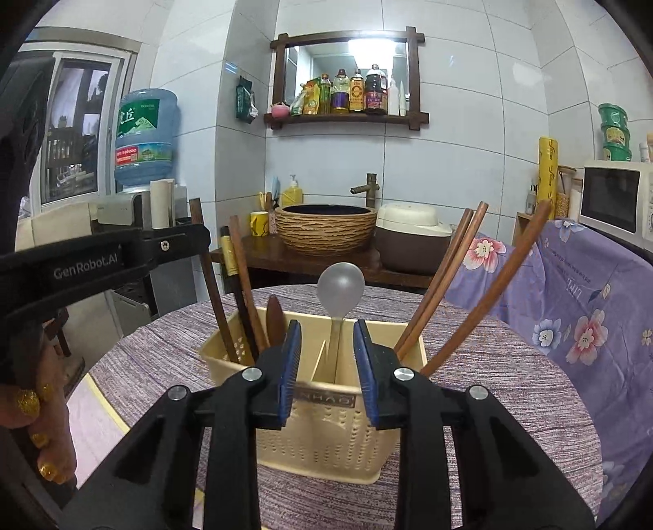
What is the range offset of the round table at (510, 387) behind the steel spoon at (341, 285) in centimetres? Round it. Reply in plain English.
Close to 8 cm.
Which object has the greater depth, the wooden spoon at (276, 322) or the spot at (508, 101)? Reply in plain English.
That would be the spot at (508, 101).
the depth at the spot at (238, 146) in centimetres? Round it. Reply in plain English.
96 cm or so.
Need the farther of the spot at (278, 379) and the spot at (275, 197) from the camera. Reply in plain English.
The farther one is the spot at (275, 197).
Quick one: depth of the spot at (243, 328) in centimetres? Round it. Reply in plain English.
Close to 19 cm.
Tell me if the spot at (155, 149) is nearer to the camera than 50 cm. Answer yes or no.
No.
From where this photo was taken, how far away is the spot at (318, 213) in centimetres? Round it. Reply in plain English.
108 cm, roughly.
